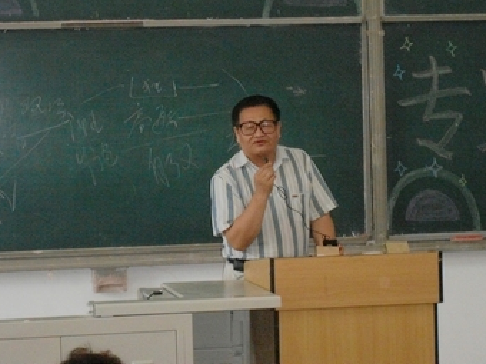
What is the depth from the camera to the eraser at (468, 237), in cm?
815.0
